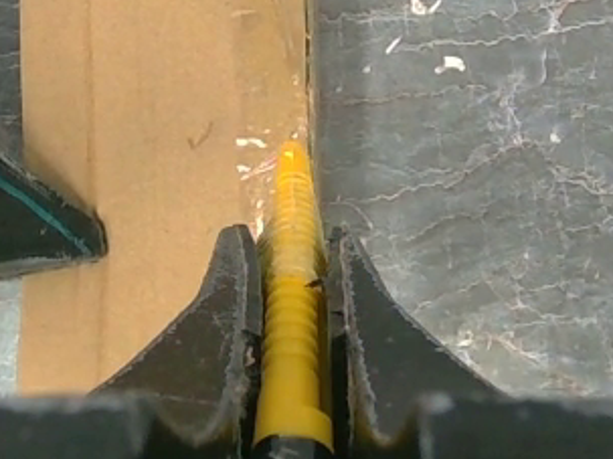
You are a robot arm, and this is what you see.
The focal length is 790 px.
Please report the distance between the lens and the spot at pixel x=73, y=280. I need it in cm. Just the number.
24.3
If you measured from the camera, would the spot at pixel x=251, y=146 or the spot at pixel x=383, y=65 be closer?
spot at pixel x=251, y=146
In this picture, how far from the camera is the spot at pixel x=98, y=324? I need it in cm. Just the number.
24.2
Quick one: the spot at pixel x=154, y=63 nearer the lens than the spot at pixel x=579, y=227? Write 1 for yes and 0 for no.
1
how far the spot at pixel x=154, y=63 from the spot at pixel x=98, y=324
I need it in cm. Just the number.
8.1
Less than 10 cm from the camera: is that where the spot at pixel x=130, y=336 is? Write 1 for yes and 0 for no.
0
